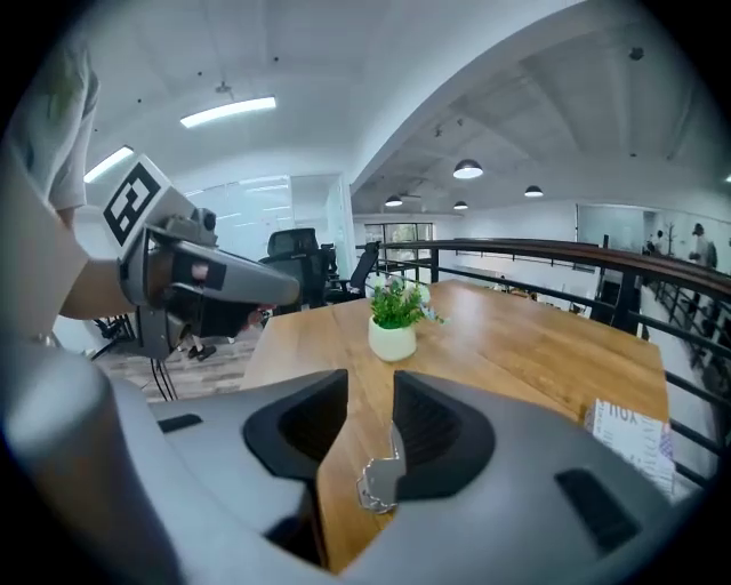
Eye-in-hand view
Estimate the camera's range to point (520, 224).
Approximately 4.0m.
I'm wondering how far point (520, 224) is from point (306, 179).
Approximately 5.8m.
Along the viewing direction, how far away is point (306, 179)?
Approximately 2.8m.
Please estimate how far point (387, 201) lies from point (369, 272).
Approximately 4.2m.
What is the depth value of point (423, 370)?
Approximately 0.3m.
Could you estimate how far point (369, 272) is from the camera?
Approximately 2.1m.
